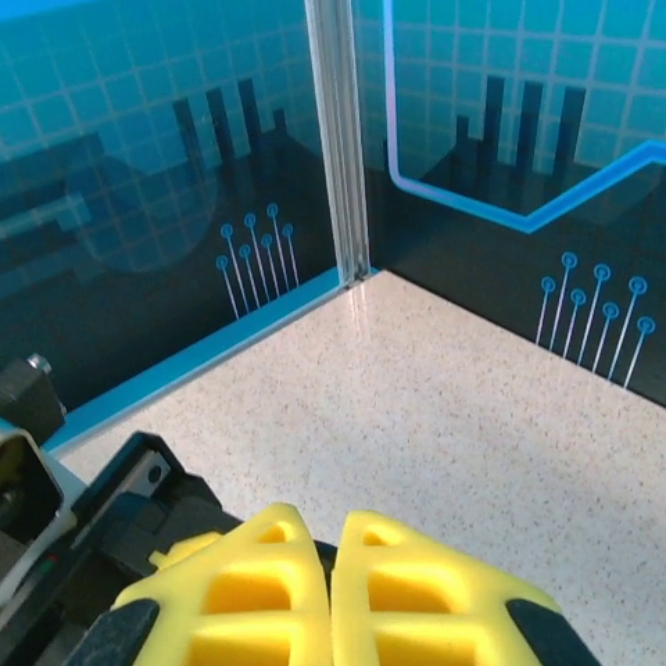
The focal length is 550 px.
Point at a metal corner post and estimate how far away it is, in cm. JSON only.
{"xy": [330, 27], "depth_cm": 65.6}
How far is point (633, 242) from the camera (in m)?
0.516
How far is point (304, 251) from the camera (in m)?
0.821
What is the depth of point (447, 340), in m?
0.690
